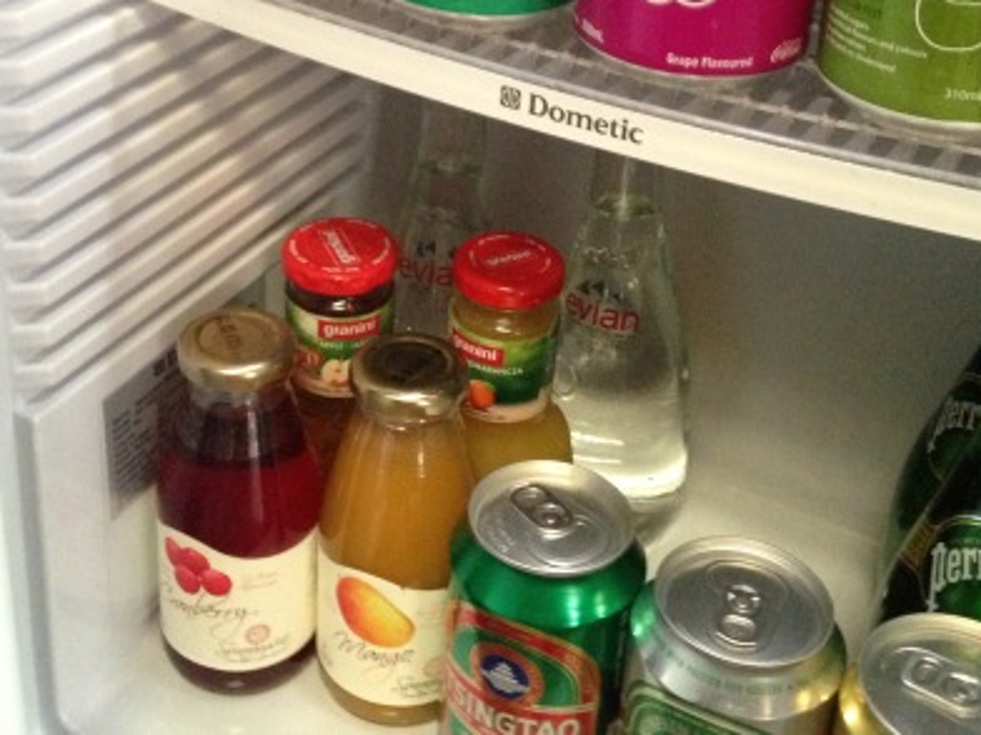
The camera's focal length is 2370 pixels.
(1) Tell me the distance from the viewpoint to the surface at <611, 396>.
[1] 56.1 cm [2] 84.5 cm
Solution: 2
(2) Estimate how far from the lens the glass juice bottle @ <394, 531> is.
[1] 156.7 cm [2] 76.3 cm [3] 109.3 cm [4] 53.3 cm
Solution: 2
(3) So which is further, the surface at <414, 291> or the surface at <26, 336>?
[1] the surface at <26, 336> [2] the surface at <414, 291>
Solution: 2
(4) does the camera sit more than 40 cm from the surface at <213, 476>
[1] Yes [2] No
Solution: 1
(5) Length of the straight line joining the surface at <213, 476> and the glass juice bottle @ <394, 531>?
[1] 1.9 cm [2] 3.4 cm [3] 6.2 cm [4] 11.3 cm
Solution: 3
